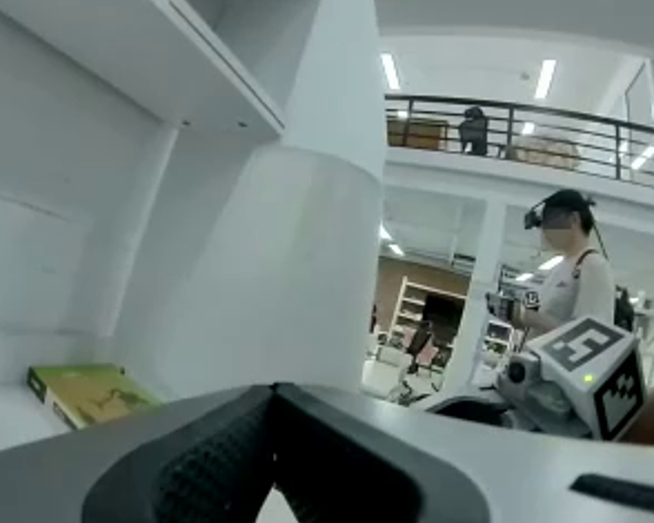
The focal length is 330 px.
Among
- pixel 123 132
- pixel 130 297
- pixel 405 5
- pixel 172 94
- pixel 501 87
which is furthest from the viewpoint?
pixel 501 87

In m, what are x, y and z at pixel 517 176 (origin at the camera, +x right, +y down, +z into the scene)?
(2.206, -0.929, 3.614)

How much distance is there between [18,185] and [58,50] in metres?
0.213

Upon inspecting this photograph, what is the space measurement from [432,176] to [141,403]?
3.990 m

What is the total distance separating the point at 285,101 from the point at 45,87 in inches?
14.67

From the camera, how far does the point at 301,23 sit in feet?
1.686

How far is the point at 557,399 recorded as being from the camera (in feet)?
0.705

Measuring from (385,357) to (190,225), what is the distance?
1324 millimetres

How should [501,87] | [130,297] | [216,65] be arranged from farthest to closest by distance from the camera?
[501,87]
[130,297]
[216,65]

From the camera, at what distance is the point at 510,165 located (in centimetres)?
365.9

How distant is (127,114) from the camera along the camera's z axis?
486 millimetres

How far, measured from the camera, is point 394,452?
74 millimetres

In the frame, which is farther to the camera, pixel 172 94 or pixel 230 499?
pixel 172 94

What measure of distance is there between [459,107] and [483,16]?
1.219 metres

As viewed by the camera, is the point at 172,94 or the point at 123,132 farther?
the point at 123,132

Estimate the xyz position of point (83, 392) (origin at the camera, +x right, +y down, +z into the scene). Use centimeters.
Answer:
(-36.5, 21.2, 41.9)

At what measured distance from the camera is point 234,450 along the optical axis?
8.7 centimetres

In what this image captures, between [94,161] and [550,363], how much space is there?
63.7 cm

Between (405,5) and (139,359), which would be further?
(405,5)

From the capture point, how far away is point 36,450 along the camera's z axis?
0.055 meters

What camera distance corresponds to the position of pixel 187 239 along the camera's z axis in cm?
53.9

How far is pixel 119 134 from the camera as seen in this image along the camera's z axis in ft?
1.582

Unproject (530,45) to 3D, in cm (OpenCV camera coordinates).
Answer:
(253.1, -249.7, 333.3)
